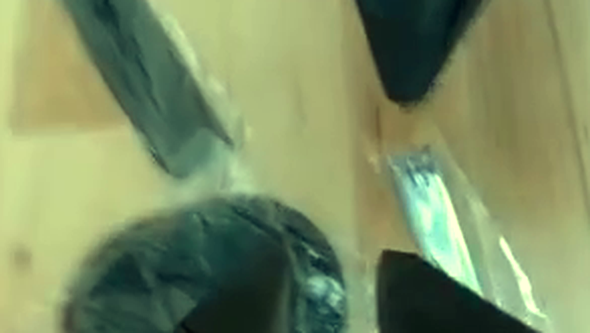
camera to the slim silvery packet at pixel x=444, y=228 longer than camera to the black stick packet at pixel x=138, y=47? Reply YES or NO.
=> NO.
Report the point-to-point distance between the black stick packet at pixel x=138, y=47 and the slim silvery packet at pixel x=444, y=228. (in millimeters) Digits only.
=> 136
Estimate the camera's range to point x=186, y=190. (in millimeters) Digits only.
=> 236
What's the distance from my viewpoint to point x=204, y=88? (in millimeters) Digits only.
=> 249
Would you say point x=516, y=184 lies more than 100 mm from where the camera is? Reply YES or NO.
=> YES.
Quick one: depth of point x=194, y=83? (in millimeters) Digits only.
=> 250
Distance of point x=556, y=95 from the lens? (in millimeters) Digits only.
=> 233
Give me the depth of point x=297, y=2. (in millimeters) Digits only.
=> 257
